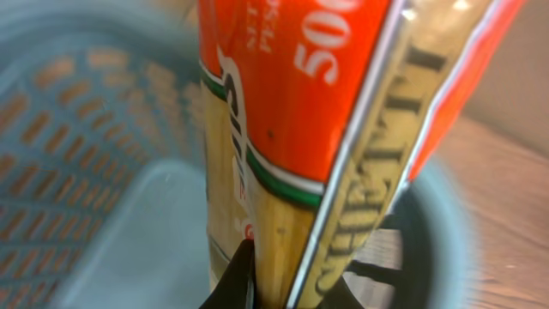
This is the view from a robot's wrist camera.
[request] How far is the spot at pixel (82, 196) from me, looking through this camera?
[reply] 29.9 centimetres
[request] Find the depth of the spot at pixel (84, 287).
[reply] 32.9 centimetres
[request] What's the 3D distance the spot at pixel (494, 248) to the spot at pixel (82, 196)?
[reply] 60.4 centimetres
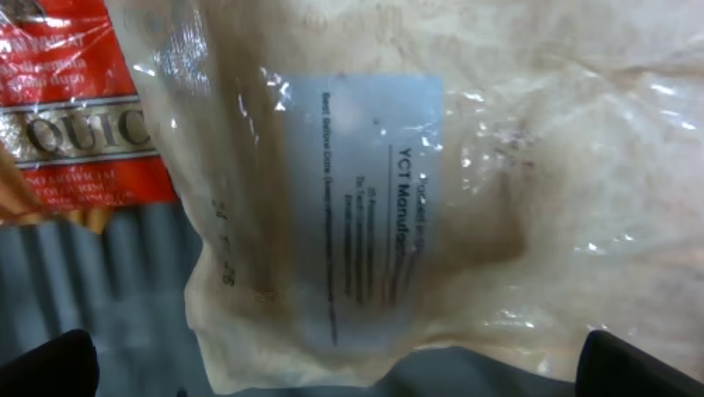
[request] How far is the spot at pixel (103, 63) from me, looking through this camera?
[reply] 11.1 centimetres
[request] Find the depth of the spot at pixel (97, 89).
[reply] 11.3 centimetres
[request] What's the 3D distance the spot at pixel (515, 382) to the spot at pixel (703, 292)?
[reply] 6.4 centimetres
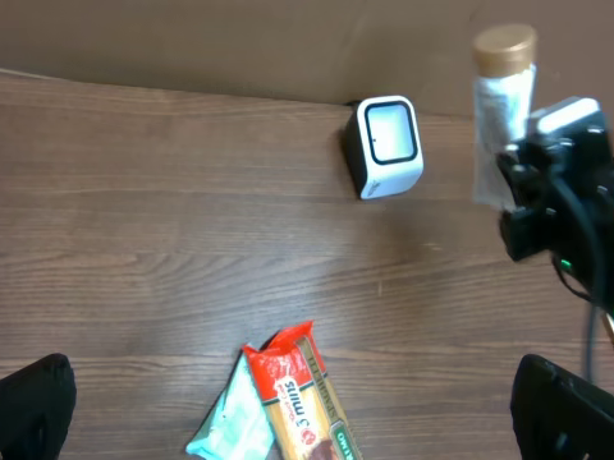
[request] How far is the spot at pixel (452, 37) from me, looking through this camera?
[reply] 56.2 centimetres
[request] Find the depth of the spot at pixel (8, 228).
[reply] 48.4 centimetres
[request] What's the 3D distance the spot at pixel (8, 228) to the spot at pixel (440, 350)?
[reply] 57.3 centimetres
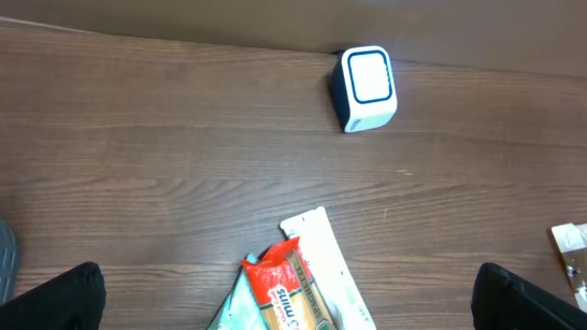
[request] How far is the spot at pixel (82, 232) from me, looking through this camera?
[reply] 47.2 centimetres
[request] Find the depth of the spot at pixel (65, 143).
[reply] 50.6 centimetres
[request] What's the 3D distance the spot at pixel (82, 232) to the spot at pixel (65, 143)?
[reply] 13.9 centimetres
